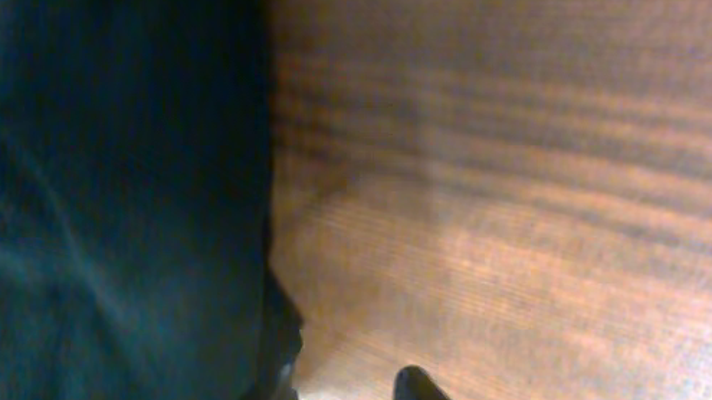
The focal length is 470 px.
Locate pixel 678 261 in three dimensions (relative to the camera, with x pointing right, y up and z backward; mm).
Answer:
(87, -17, -128)

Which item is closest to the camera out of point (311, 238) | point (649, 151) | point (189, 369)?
point (649, 151)

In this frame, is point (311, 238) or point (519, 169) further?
point (311, 238)

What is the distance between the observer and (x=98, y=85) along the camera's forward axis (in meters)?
0.169

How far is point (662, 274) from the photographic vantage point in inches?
5.10

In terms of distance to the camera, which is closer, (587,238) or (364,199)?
(587,238)

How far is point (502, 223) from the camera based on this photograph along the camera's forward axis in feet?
0.495

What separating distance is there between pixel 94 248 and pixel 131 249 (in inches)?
0.57

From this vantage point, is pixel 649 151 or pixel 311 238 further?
pixel 311 238

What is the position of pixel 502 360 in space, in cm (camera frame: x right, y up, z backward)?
(4.9, -5.3, -15.4)

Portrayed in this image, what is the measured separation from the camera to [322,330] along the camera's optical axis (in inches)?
7.55

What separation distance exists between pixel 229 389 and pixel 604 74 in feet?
0.514

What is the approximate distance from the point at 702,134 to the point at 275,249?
153mm

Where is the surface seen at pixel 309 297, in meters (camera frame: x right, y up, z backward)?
(-0.019, -0.041, -0.194)

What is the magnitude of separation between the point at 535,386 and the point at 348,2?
0.485ft

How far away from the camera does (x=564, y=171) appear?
0.461 feet

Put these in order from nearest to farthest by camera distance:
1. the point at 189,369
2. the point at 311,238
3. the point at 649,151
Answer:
the point at 649,151, the point at 189,369, the point at 311,238

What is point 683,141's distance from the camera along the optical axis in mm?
125

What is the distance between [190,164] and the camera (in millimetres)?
166

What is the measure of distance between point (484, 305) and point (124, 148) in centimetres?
13.8

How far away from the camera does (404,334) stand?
17.2 centimetres

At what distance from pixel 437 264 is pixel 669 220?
0.225 ft

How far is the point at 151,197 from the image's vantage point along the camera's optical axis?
163 mm
